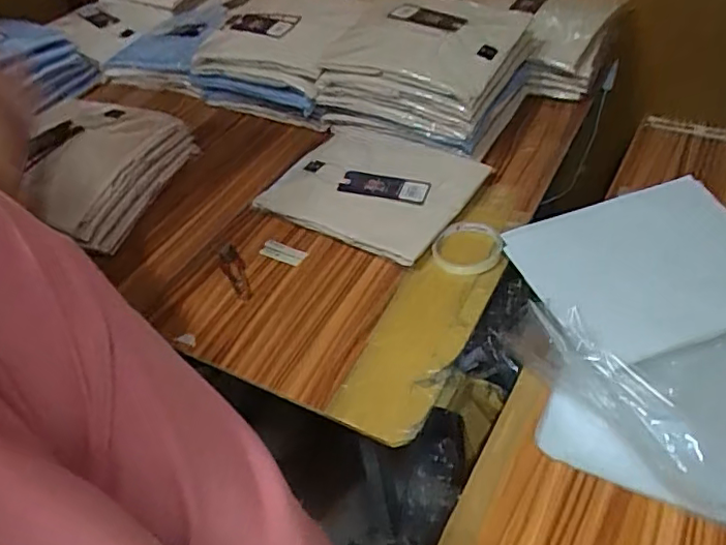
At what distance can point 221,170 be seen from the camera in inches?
34.56

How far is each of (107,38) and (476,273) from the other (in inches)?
37.80

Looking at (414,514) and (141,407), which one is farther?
(414,514)

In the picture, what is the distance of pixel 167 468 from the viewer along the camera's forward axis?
0.818ft

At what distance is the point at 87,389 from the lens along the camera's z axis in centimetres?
21.6

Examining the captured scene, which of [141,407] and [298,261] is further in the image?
[298,261]

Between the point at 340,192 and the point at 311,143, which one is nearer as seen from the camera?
the point at 340,192

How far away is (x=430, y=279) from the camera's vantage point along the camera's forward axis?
698mm

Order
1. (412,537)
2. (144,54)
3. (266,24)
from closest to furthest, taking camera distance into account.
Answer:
1. (412,537)
2. (266,24)
3. (144,54)

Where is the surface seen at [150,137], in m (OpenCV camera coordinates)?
(-0.302, -0.193, 0.839)

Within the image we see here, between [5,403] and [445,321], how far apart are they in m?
0.511

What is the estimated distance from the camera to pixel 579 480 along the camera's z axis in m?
0.507

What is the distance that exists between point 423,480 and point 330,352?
0.697ft

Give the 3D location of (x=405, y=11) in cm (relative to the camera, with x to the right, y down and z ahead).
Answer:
(6.6, -40.2, 91.4)

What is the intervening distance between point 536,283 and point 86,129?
65.7cm

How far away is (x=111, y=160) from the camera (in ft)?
2.723

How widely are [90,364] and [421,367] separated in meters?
0.431

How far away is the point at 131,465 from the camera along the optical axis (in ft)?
0.787

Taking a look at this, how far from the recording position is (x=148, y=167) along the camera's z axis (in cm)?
82.1

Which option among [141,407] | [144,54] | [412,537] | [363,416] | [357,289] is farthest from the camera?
[144,54]

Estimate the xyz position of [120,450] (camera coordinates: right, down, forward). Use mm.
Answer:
(-97, 71, 236)

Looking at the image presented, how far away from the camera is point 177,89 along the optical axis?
1.100 metres

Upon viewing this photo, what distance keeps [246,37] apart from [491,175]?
0.456 m
